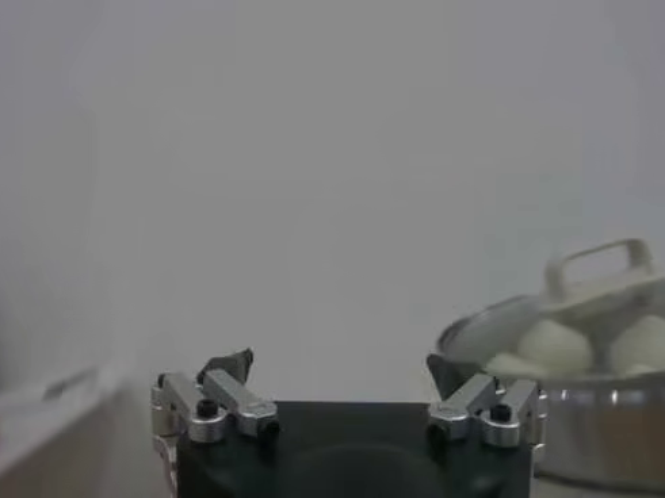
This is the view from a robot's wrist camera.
The image puts the spot at pixel 266,69 at a depth of 558 mm.
The spot at pixel 190,115 has a depth from the camera of 567 mm.
From where the picture was taken, the spot at pixel 348,219 is about 562 mm away.
Judging by eye, the spot at pixel 3,140 is 587 mm from the camera.
The image puts the spot at pixel 473,288 at a depth of 557 mm.
From where the picture was taken, the spot at pixel 389,274 is about 563 mm away.
